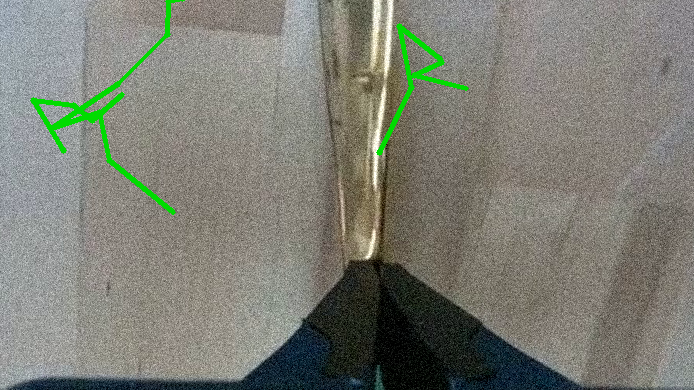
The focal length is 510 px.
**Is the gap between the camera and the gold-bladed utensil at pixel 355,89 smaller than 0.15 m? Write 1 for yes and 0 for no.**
1

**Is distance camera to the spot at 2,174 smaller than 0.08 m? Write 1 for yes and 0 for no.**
0

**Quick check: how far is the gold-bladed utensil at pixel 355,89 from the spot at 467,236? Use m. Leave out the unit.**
0.041

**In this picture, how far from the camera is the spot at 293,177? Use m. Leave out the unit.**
0.116

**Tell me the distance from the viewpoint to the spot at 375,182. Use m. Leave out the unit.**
0.114

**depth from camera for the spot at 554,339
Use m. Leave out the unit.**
0.117

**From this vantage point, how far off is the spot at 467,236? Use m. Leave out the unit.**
0.115

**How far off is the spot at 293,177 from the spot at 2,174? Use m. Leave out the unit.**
0.076

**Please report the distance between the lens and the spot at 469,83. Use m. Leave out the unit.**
0.110

